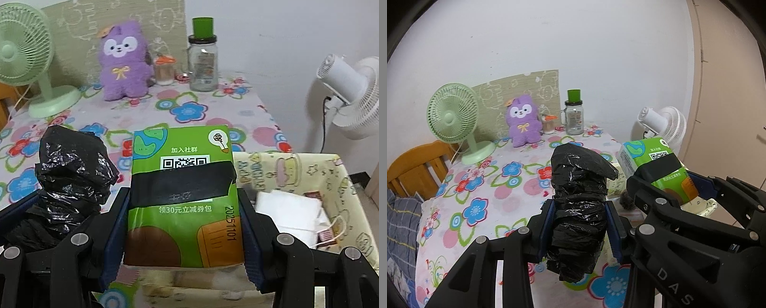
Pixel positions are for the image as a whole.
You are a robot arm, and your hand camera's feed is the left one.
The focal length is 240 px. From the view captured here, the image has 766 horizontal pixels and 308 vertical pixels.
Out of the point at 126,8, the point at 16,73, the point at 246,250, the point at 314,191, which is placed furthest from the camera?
the point at 126,8

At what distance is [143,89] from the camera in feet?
1.965

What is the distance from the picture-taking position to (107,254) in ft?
0.248

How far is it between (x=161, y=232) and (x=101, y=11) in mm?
692

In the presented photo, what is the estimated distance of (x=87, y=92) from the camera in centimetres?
65.8

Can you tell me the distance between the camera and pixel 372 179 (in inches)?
43.39

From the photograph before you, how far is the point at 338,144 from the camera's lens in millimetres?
979

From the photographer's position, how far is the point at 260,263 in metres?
0.071

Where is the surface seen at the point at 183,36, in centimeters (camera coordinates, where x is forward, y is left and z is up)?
(64.3, 1.6, 34.9)

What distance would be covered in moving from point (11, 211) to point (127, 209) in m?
0.078

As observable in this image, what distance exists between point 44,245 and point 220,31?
2.298 ft

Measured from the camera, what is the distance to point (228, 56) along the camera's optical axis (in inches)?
27.18

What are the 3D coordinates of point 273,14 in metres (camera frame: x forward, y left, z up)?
(0.607, -0.267, 0.427)

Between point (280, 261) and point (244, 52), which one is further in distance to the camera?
point (244, 52)

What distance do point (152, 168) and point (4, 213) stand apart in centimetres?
9.7

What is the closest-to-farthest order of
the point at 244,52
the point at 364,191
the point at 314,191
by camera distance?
the point at 314,191, the point at 244,52, the point at 364,191

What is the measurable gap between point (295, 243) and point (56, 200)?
0.414 feet

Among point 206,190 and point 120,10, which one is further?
point 120,10

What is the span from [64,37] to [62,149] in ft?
2.209

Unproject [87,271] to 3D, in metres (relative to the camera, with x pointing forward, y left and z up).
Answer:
(0.068, 0.034, -0.040)

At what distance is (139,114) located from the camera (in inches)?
21.04

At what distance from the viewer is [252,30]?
64.0cm
